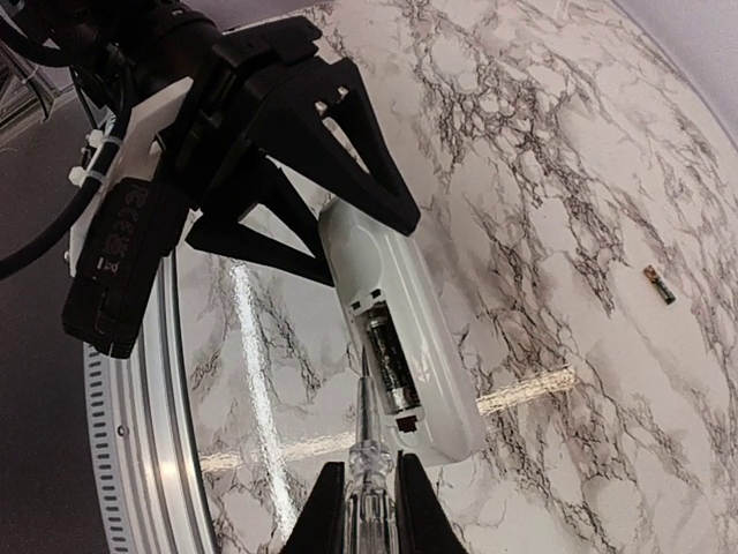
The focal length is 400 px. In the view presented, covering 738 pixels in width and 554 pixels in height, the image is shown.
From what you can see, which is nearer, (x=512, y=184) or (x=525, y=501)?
(x=525, y=501)

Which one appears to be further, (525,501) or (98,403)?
(98,403)

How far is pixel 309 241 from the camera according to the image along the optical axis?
205mm

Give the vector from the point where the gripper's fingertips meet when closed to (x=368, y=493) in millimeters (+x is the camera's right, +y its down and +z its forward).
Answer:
(0, 1, -9)

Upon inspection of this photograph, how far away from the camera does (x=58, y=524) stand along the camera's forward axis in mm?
285

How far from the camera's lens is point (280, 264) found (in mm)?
189

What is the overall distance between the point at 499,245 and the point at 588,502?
239 mm

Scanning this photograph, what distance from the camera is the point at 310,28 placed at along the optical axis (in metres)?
0.15

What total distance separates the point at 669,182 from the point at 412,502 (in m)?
0.45

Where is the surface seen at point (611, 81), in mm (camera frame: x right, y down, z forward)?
(322, -246, 398)

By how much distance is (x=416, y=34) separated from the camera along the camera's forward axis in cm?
45.7

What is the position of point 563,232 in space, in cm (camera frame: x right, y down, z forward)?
(18.9, -3.9, 33.6)

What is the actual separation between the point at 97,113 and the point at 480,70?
1.809ft

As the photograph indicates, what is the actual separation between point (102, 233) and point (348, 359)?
0.25m

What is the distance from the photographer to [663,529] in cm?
22.7

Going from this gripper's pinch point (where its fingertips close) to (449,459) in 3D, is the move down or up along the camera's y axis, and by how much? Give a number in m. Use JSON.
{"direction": "down", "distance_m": 0.024}

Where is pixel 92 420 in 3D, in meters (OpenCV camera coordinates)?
(-0.273, 0.150, 0.324)

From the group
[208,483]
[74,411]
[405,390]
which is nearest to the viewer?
[405,390]

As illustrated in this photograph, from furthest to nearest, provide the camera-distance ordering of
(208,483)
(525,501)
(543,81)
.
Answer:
1. (543,81)
2. (208,483)
3. (525,501)

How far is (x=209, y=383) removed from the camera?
32.7 cm

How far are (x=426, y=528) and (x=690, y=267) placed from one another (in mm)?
407

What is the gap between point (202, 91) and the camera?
12.3 centimetres

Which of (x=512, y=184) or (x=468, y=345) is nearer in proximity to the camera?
(x=468, y=345)

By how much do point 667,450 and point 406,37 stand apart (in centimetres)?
54.8

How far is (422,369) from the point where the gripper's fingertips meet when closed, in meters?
0.06

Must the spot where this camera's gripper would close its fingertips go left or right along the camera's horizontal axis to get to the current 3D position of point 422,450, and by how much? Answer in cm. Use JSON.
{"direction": "right", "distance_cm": 2.3}

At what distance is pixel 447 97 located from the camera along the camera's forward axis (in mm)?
409
